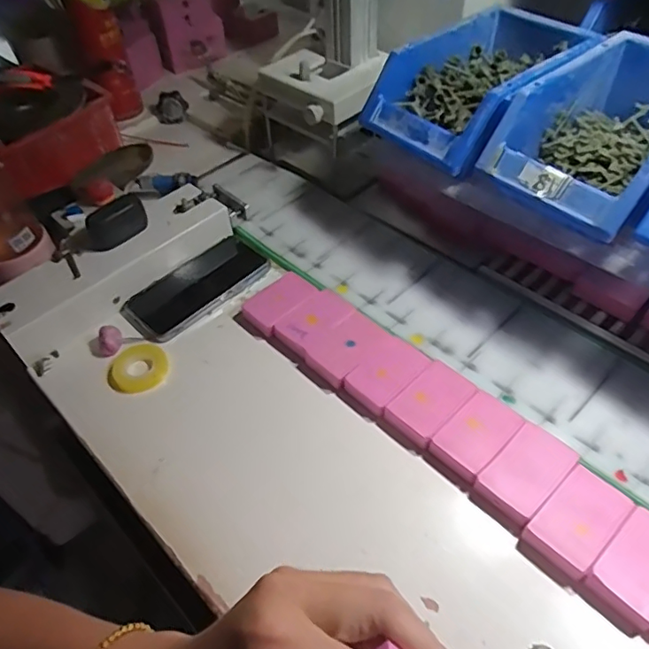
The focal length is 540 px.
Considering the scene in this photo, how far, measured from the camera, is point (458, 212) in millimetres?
577

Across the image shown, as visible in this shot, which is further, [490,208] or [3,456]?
[3,456]

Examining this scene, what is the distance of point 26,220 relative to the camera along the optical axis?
1.967ft

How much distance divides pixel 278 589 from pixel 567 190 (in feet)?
1.115

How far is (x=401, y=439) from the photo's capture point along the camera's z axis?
0.432 meters

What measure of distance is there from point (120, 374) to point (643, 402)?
0.447m

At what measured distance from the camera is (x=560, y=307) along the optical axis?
20.60 inches

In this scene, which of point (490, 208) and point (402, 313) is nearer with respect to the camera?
point (490, 208)

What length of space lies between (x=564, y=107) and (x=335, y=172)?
0.912ft

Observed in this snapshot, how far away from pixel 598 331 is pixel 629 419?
0.093 metres

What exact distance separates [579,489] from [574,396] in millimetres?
88

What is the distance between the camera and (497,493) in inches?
15.40

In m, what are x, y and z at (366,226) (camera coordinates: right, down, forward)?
(0.046, -0.108, 0.600)

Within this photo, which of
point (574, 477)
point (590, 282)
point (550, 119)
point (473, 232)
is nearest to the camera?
point (574, 477)

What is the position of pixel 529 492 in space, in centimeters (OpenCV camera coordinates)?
(14.6, 12.0, 38.6)

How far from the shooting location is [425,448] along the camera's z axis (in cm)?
42.4

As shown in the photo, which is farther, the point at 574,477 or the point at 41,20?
the point at 41,20

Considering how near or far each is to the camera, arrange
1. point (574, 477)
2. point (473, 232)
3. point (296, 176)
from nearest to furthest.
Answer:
point (574, 477), point (473, 232), point (296, 176)

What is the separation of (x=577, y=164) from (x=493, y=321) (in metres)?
0.147

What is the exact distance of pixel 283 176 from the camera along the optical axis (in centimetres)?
66.7

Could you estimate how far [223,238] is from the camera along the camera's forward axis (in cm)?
59.5

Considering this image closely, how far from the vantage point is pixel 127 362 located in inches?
19.43

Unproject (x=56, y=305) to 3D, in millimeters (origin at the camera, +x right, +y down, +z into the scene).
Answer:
(-249, -18, 492)
